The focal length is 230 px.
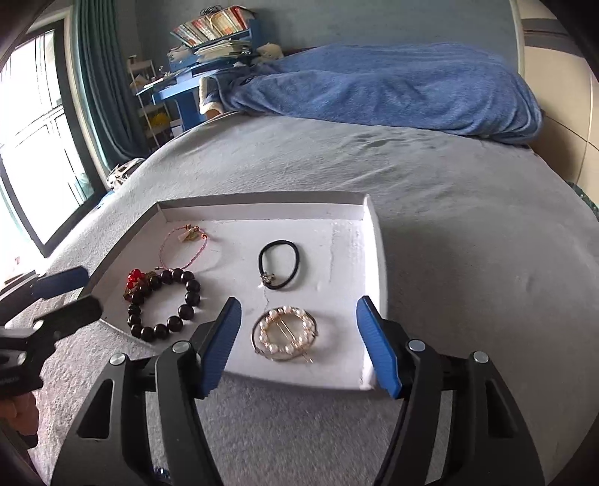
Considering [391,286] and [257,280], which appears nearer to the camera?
[391,286]

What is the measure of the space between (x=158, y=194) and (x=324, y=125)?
1.664 feet

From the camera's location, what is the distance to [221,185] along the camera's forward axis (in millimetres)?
378

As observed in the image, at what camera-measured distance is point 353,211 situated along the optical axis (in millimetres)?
242

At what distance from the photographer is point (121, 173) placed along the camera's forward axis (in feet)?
4.085

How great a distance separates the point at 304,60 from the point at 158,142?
5.142 feet

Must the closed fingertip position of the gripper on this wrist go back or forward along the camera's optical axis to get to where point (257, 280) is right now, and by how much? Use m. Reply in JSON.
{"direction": "forward", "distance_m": 0.078}

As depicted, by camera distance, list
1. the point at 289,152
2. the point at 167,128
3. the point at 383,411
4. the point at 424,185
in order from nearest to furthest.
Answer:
the point at 383,411 < the point at 424,185 < the point at 289,152 < the point at 167,128

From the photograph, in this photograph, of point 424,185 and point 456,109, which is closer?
point 424,185

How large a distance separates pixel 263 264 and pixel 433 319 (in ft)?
0.530

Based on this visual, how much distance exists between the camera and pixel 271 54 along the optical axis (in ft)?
3.672

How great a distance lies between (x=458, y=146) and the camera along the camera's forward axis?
1.477 ft

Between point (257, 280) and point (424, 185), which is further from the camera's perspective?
point (424, 185)

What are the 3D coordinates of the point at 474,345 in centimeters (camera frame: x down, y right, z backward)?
(7.9, 14.0, -12.8)

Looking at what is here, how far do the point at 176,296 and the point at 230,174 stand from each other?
0.275 m

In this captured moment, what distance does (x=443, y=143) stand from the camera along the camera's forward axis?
46.1cm

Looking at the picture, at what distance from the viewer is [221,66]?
3.205ft

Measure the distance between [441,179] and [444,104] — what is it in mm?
482

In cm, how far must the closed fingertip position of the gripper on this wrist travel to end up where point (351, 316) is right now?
5.9

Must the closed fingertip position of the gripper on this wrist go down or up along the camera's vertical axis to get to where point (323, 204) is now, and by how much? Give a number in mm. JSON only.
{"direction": "up", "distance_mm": 81}

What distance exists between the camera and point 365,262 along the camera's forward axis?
0.671 feet

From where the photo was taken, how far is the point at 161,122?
1638mm

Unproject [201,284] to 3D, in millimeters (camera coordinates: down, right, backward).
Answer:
(38, -94, -212)

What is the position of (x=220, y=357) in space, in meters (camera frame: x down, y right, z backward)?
(0.045, -0.030, -0.080)

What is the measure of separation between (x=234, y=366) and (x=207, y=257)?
13.0 cm

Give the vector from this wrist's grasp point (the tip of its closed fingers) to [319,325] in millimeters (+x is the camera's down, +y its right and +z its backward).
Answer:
(24, 16, -37)

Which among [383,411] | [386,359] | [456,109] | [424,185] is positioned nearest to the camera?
[386,359]
